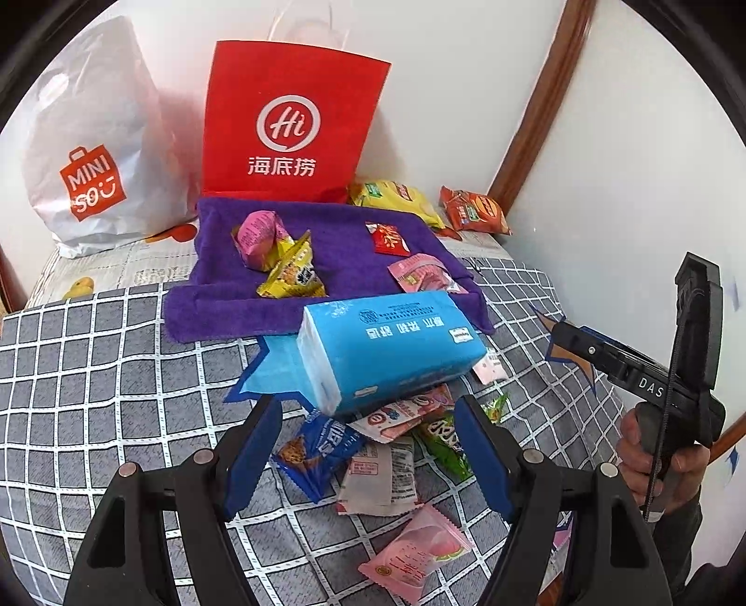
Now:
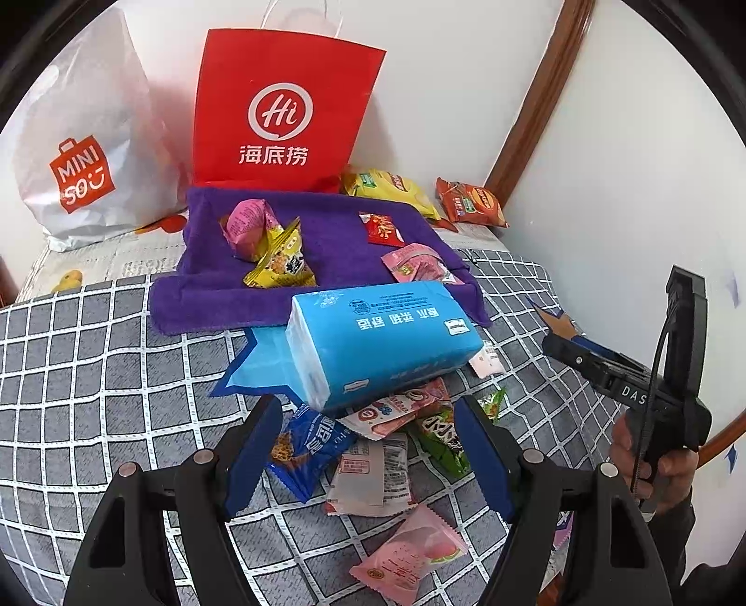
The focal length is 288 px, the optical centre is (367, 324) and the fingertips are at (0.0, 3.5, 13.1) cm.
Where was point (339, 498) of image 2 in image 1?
[349, 498]
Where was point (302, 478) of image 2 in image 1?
[314, 479]
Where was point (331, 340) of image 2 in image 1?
[342, 349]
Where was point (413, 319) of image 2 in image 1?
[420, 328]
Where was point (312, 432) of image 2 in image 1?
[323, 436]
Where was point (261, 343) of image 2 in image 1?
[273, 351]
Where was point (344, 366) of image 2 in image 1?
[354, 373]
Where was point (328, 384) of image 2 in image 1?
[339, 390]
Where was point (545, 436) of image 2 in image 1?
[547, 439]
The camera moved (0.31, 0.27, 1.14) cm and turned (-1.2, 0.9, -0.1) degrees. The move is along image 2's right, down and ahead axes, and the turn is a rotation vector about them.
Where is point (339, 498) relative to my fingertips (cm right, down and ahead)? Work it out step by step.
Match in image 1: (349, 498)
Lens distortion: too large to triangulate
Depth by eye ≈ 16.9 cm
Right of the camera ≈ -1.9 cm
Down from the camera ≈ 11.8 cm
From the fingertips = (right, down, depth) - fingertips = (-1.9, 11.8, 16.9) - (0.0, 3.5, 13.1) = (-1.9, 8.3, 3.8) cm
Between the fingers? no
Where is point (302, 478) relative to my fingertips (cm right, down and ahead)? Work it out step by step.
Match in image 1: (314, 479)
Lens distortion: too large to triangulate
Depth by eye ≈ 16.6 cm
Right of the camera ≈ -4.3 cm
Down from the camera ≈ 10.1 cm
From the fingertips = (right, down, depth) - fingertips = (-4.3, 10.1, 16.6) - (0.0, 3.5, 13.1) = (-4.3, 6.6, 3.5) cm
Between the fingers? no
